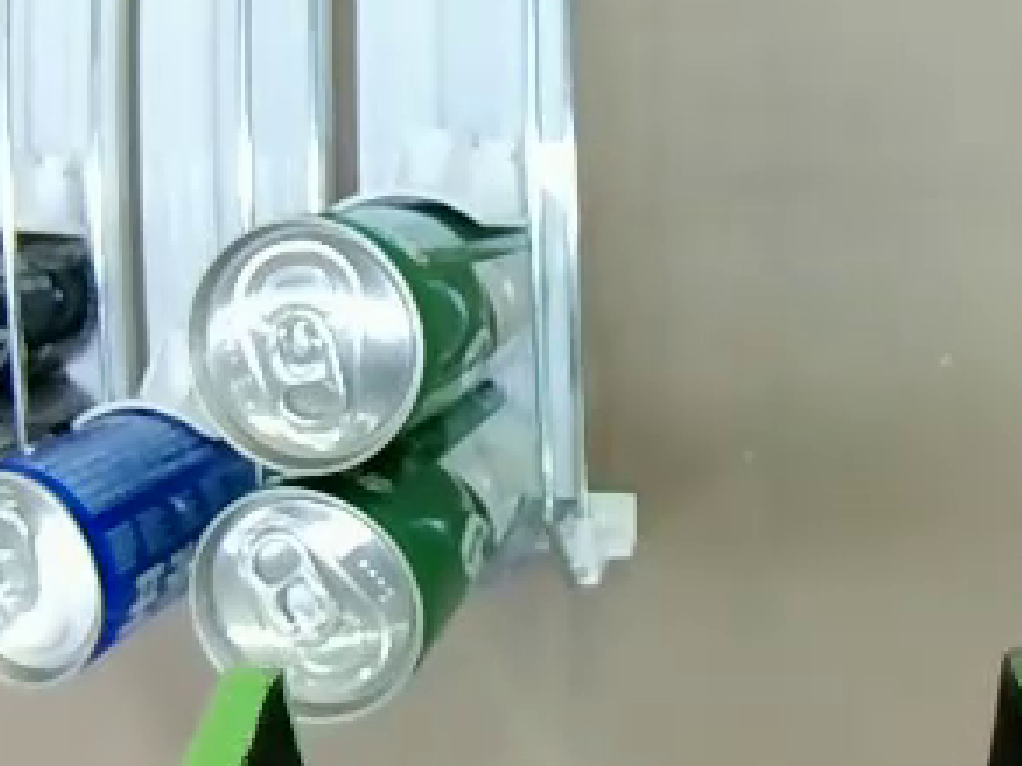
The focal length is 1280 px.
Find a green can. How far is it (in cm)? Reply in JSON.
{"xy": [337, 578], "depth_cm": 24.6}
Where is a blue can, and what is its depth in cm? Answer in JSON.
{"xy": [57, 543], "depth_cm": 25.3}
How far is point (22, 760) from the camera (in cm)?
42.0
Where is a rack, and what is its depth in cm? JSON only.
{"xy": [173, 71], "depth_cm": 38.0}
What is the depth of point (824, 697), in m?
0.387
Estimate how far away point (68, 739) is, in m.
0.416
